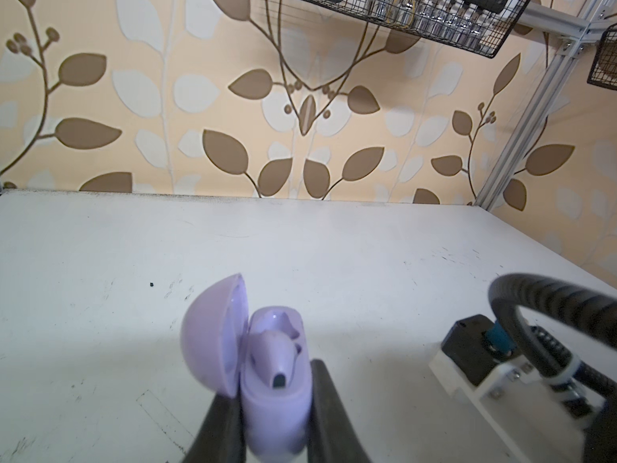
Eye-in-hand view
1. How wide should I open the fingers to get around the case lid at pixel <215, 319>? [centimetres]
1.9
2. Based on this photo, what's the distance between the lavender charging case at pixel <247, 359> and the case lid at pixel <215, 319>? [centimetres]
1.4
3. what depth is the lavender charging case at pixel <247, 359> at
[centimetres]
7.7
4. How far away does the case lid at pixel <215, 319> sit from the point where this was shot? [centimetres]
7.7
